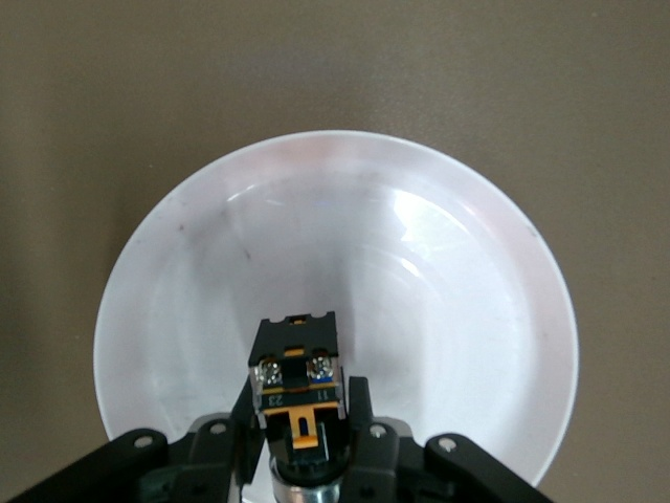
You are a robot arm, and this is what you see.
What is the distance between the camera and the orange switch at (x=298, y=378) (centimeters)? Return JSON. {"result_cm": 12.5}
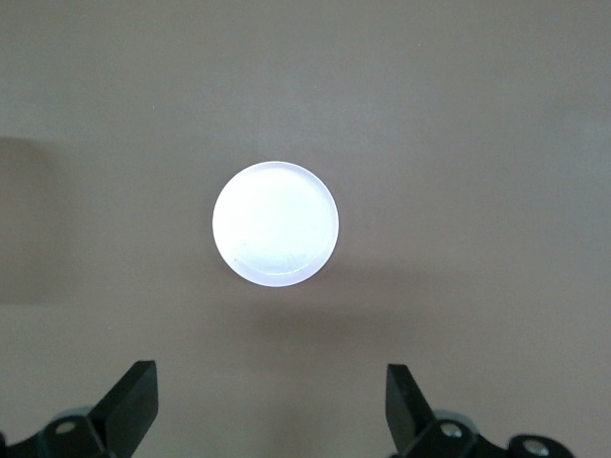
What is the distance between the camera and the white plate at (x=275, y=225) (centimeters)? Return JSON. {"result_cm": 58.6}
